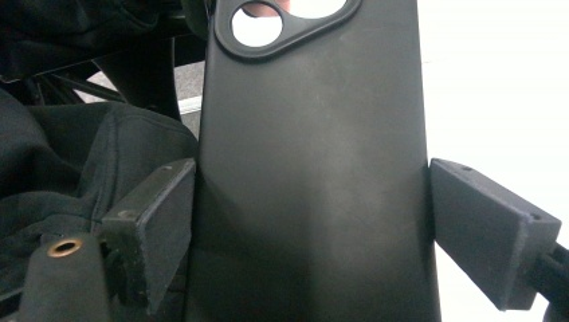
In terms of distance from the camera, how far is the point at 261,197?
8.1 centimetres

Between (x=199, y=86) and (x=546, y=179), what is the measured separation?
4.967 ft

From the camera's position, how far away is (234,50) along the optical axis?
0.089 m

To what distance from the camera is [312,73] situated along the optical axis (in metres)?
0.088

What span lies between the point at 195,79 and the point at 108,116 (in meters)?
1.379

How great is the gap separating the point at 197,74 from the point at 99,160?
57.80 inches

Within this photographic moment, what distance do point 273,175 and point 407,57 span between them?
55mm

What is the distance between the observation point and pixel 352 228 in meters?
0.079

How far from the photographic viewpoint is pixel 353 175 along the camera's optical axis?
8.2 cm

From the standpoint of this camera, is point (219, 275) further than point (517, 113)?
No

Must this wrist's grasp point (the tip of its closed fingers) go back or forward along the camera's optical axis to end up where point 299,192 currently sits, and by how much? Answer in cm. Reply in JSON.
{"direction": "back", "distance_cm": 3.2}

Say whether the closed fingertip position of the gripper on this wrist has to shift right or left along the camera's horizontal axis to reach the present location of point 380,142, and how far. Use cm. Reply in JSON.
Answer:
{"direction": "right", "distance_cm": 1.9}

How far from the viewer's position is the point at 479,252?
70 millimetres

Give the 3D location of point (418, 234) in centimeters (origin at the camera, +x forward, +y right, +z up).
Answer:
(8.1, 3.7, -2.0)

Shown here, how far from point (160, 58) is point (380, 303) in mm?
406

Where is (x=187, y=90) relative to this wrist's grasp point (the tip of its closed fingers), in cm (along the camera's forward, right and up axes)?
(140.7, -51.4, 37.2)

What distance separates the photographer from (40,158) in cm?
22.9

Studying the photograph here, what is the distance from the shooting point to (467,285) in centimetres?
17.5

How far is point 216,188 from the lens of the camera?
0.083 meters

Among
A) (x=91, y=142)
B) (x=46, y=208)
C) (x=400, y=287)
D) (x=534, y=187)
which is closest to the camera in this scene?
(x=400, y=287)

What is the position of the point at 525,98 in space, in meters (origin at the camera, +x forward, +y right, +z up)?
(0.252, 0.210, 0.054)

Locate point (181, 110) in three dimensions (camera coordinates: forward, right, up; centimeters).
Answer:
(144.9, -50.8, 24.9)

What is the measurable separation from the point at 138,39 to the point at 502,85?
15.56 inches

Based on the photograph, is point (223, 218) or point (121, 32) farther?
point (121, 32)

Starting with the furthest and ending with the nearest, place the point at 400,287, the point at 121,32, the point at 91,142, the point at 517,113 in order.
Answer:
the point at 121,32
the point at 91,142
the point at 517,113
the point at 400,287

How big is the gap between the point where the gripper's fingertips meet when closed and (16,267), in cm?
17.4
